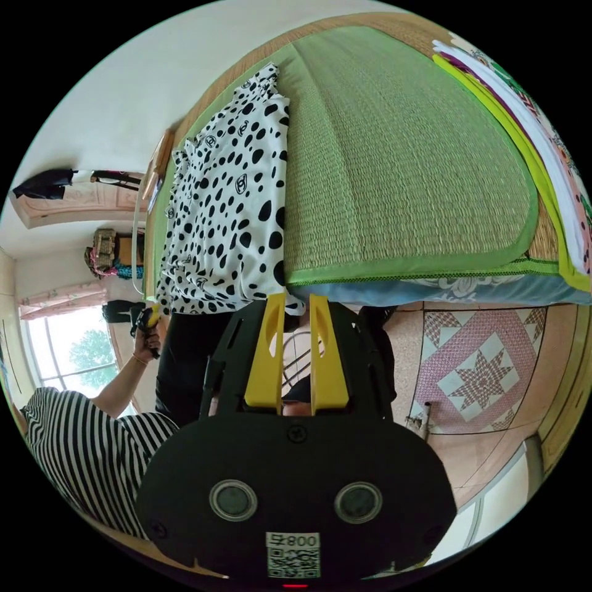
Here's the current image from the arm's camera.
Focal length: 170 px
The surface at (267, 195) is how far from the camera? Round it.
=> 20 centimetres
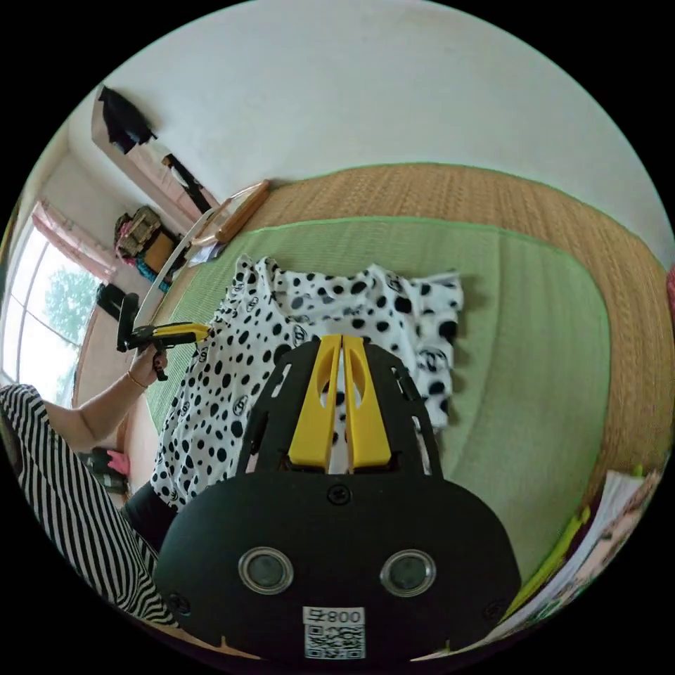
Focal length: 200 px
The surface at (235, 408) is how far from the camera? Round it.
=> 30 centimetres
